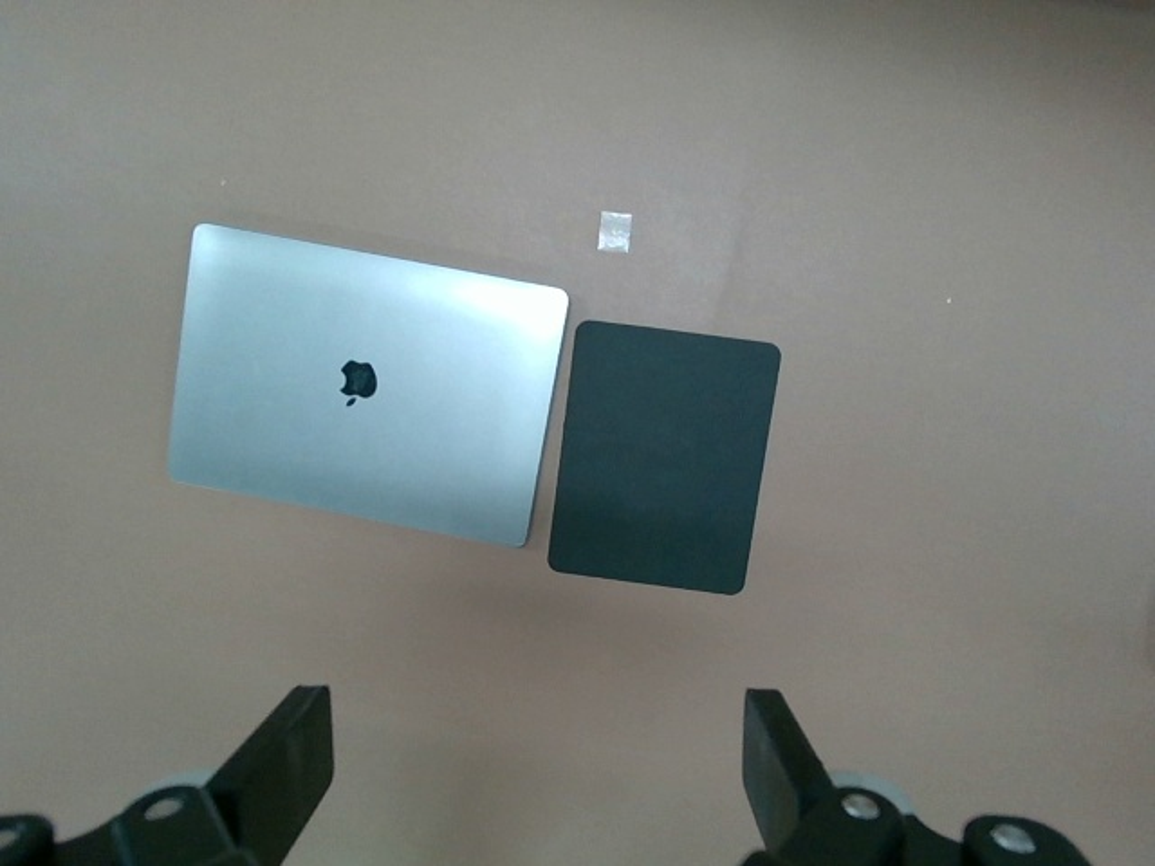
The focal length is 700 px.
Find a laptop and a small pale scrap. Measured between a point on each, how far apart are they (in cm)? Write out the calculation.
Laptop: at (370, 386), depth: about 56.0 cm
Small pale scrap: at (616, 224), depth: about 54.5 cm
Gap across the image: about 23.3 cm
Depth gap = 56.0 - 54.5 = 1.5 cm
Straight-line distance = sqrt(gap across the image^2 + depth gap^2) = sqrt(23.3^2 + 1.5^2) = 23.3 cm
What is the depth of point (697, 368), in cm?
55.5
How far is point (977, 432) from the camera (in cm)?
55.4
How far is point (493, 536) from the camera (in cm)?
57.4
